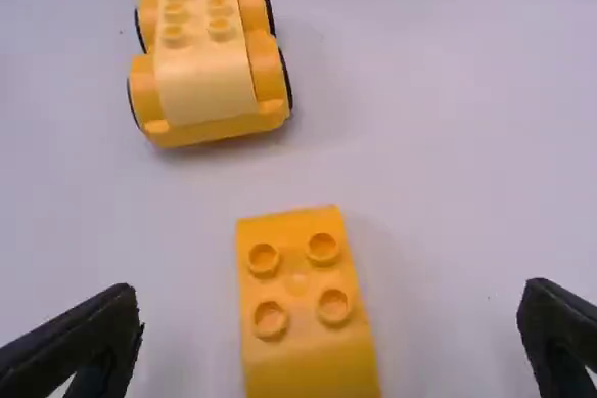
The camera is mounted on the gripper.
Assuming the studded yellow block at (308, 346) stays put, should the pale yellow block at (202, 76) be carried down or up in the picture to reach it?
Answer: Down
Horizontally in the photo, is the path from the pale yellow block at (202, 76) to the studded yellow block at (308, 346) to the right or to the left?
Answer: Right
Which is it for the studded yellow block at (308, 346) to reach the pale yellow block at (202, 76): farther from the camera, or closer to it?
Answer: Farther
